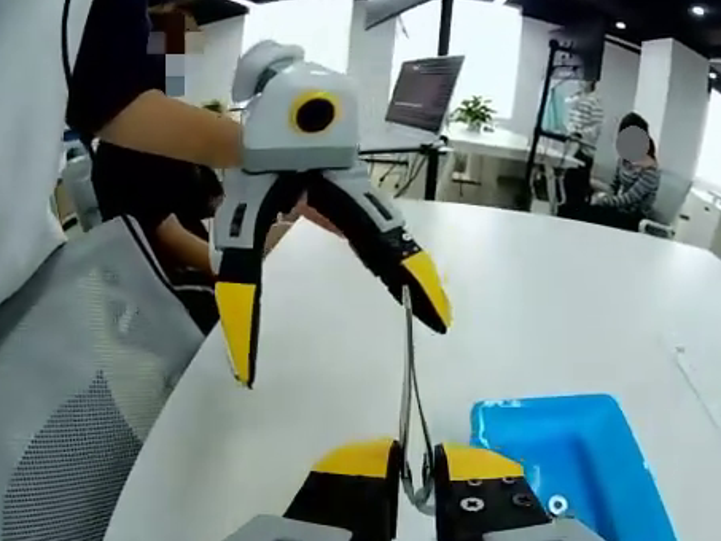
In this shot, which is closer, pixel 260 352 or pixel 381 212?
pixel 381 212

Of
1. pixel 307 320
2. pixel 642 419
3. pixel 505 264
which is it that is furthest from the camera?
pixel 505 264

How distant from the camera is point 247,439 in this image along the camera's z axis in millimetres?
236

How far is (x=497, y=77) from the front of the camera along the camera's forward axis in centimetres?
352.5

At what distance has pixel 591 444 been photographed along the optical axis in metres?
0.197

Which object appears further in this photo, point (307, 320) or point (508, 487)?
point (307, 320)

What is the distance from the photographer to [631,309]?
376 millimetres

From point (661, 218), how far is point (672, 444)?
7.382 ft

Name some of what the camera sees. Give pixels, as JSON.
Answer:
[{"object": "tweezers", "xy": [411, 354]}, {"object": "mesh chair", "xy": [53, 425]}]

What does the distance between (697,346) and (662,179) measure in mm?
1977

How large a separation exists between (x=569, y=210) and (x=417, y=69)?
1625mm

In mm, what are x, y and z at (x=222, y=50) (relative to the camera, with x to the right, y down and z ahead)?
(-1976, -2893, 3490)

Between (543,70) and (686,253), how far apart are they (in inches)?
157.49

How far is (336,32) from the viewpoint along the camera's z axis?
372.3 cm

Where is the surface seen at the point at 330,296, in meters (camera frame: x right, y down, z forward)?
(-0.038, 0.032, 0.414)

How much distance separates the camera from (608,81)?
2.991 meters

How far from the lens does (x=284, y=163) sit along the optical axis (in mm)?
200

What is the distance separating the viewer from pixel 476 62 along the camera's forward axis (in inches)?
137.73
